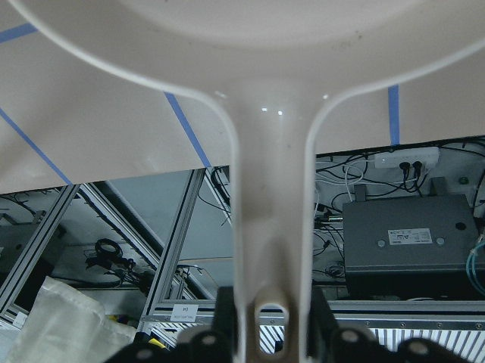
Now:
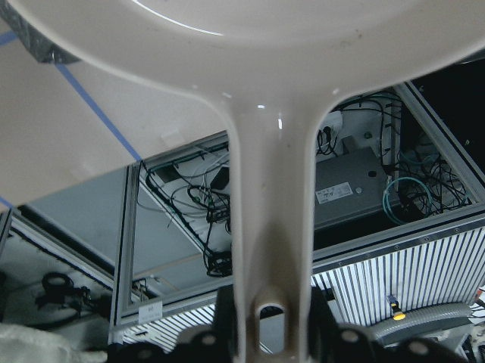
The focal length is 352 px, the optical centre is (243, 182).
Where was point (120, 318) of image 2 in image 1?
[154, 309]
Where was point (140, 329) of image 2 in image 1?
[170, 326]
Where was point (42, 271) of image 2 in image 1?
[98, 235]
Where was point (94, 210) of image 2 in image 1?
[156, 190]
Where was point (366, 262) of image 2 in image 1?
[435, 332]
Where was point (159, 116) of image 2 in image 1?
hidden
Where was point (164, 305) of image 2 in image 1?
[199, 309]
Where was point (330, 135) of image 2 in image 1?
[420, 171]
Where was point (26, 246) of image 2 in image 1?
[88, 209]
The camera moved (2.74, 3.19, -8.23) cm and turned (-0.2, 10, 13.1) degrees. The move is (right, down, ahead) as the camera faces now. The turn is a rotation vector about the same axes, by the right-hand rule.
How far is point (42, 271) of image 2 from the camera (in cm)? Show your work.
In image 1: (98, 235)
Lens distortion: small
Corrected for the turn = (98, 235) rotated by (0.2, -10, -13.1) degrees = (38, 280)
Disparity in y = 280 − 271 = 9 px, too small to triangulate
Depth ≈ 216.2 cm
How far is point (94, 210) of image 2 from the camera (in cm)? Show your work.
In image 1: (156, 190)
Lens distortion: small
Corrected for the turn = (156, 190) rotated by (0.2, -10, -13.1) degrees = (92, 217)
Disparity in y = 217 − 210 = 7 px, too small to triangulate
Depth ≈ 191.5 cm
